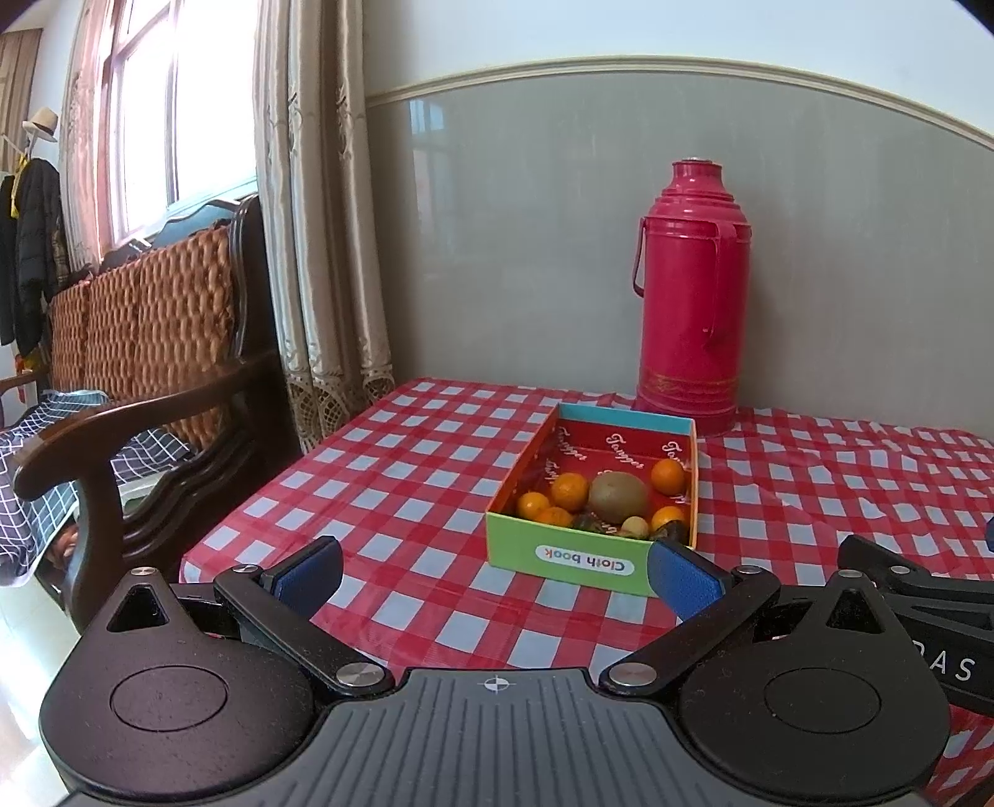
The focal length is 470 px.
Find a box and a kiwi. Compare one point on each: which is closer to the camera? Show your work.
Box: pixel (581, 562), depth ≈ 34.3 cm
Kiwi: pixel (619, 495), depth ≈ 40.9 cm
Compare the depths: 34.3 < 40.9
Closer: box
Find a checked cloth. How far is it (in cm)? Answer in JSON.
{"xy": [404, 472], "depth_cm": 52.6}
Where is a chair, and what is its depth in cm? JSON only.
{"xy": [156, 348], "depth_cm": 89.9}
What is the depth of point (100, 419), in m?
0.486
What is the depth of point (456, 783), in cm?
4.1
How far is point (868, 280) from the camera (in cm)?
52.1
